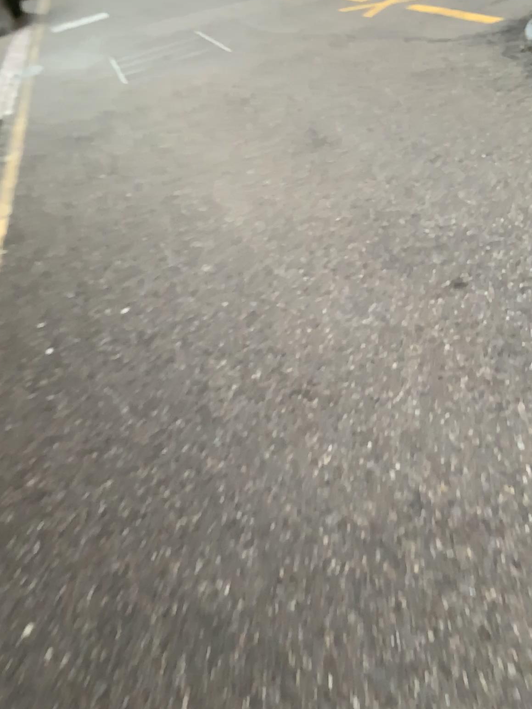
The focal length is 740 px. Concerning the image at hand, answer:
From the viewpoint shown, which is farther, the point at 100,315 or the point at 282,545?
the point at 100,315

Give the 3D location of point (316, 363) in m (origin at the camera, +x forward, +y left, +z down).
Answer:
(2.40, -0.17, 0.03)

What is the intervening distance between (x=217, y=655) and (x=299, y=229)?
7.08 ft

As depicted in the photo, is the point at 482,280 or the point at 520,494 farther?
the point at 482,280

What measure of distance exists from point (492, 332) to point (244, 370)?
2.67ft

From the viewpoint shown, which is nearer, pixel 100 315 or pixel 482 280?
pixel 482 280

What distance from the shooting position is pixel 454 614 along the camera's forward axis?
151 centimetres

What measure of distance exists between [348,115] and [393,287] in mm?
2400

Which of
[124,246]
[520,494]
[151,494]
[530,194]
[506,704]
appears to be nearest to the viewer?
[506,704]

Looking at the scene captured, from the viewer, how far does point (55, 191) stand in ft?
16.0

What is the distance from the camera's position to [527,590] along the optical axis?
1.52 m

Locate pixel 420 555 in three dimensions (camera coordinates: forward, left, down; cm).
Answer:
(166, -35, 45)

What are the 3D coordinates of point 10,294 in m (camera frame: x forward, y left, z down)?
(3.62, 1.25, -0.29)

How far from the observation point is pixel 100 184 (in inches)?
187

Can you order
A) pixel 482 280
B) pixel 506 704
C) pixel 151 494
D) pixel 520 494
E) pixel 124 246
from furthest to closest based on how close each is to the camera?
1. pixel 124 246
2. pixel 482 280
3. pixel 151 494
4. pixel 520 494
5. pixel 506 704

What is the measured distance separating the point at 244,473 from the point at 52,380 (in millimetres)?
1065

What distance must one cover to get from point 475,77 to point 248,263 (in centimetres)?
261

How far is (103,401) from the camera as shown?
2.56 meters

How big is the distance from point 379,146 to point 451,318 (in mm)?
1942

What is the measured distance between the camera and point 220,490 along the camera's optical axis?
6.61 feet

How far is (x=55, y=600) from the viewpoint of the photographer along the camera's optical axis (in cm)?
183

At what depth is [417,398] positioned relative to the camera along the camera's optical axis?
213 centimetres

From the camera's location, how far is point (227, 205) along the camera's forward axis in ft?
12.6
